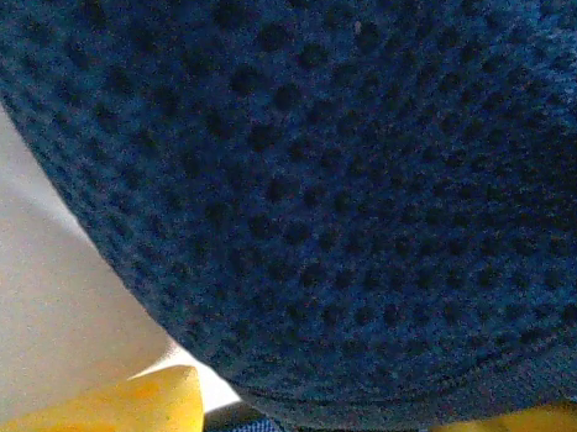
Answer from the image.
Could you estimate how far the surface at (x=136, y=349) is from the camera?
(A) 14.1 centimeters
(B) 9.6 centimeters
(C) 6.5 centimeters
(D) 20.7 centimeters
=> B
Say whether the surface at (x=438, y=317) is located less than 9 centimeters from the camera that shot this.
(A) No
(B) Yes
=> B
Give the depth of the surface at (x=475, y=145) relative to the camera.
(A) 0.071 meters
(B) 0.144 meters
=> A
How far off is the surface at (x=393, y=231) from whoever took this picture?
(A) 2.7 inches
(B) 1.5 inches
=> A
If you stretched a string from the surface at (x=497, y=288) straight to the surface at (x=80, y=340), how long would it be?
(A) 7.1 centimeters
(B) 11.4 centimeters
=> A
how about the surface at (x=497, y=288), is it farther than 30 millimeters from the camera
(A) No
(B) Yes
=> B
